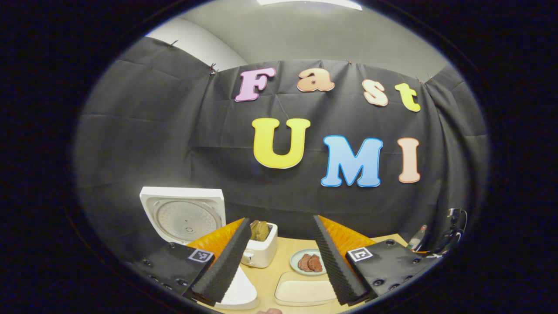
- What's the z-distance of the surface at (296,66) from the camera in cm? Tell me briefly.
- Close to 83.1 centimeters.
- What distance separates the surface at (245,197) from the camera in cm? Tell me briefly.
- Roughly 85.4 centimeters.
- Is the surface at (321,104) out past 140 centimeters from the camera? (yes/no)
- no
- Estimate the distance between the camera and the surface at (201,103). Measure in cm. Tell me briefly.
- 96.1 centimeters or so.
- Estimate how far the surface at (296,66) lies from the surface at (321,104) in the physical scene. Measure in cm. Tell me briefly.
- Roughly 43.7 centimeters.
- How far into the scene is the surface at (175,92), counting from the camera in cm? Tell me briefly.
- 69.9 centimeters or so.
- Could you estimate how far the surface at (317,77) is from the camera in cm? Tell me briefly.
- 77.9 centimeters from the camera.
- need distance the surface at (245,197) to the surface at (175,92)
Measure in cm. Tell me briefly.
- Looks like 101.7 centimeters.
